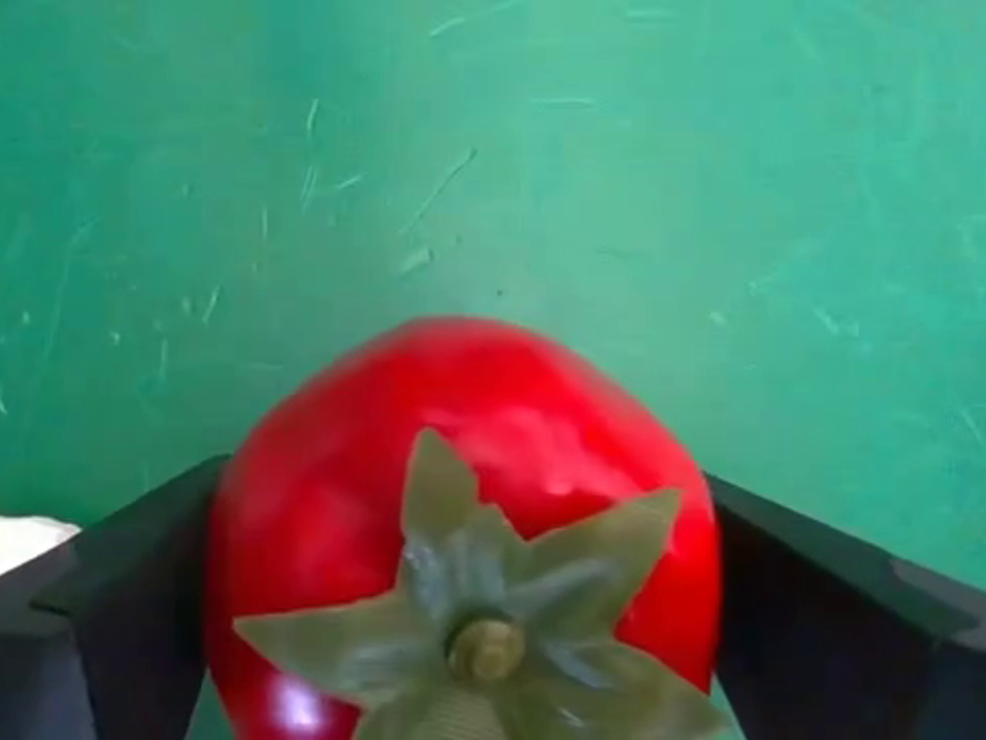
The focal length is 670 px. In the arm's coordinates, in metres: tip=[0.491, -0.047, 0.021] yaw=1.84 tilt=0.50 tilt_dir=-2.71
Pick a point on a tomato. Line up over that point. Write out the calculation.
Tomato: at (559, 440)
Going straight down, the gripper lands at: (463, 487)
Gap right in the image ≈ 0.011 m
Gap up in the image ≈ 0.006 m
Image right, in the arm's axes = (cos(yaw), sin(yaw)) = (cos(1.84), sin(1.84)) = (-0.266, 0.964)
Image up, in the arm's axes = (-sin(yaw), cos(yaw)) = (-0.964, -0.266)
Move = gap right × image right + gap up × image up = 0.011 × (-0.266, 0.964) + 0.006 × (-0.964, -0.266) = (-0.009, 0.009) m
Target = tip + move = (0.491, -0.047) + (-0.009, 0.009) = (0.482, -0.038) m
Distance to move = √((-0.009)² + 0.009²) = 0.013 m
Lined up to begin with (within 0.02 m)? 0.013 < 0.02, so yes
